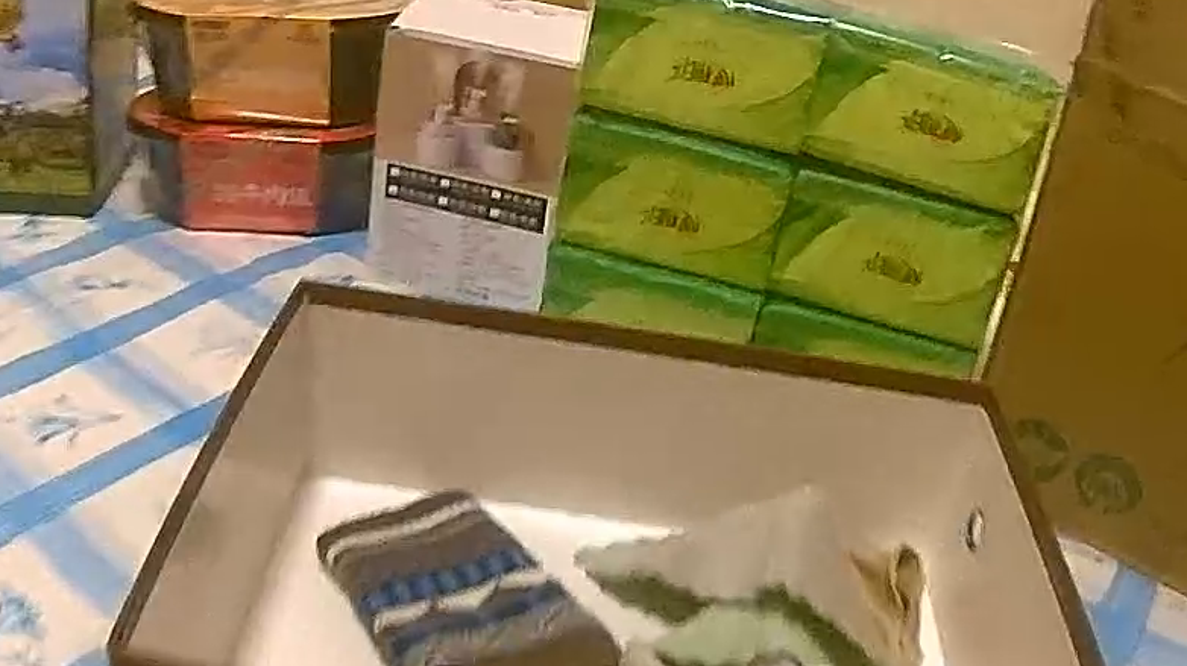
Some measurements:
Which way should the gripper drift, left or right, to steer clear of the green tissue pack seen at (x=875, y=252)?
Left
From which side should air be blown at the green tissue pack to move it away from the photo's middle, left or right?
Left
